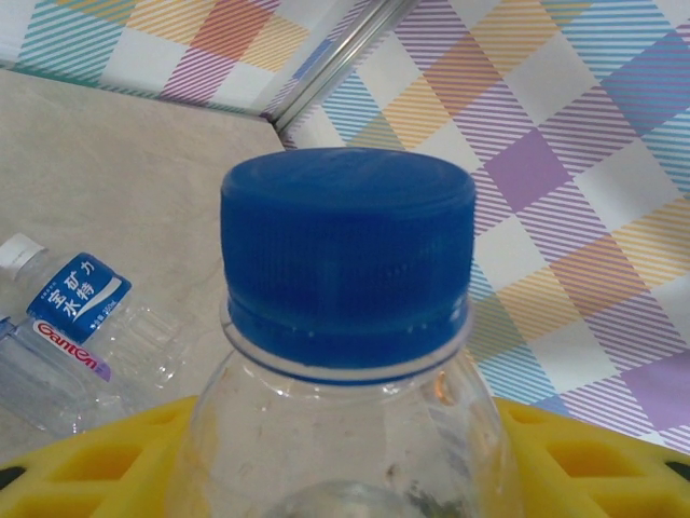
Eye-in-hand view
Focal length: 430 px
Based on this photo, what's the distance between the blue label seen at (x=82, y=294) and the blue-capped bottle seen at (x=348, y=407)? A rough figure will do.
Around 31 centimetres.
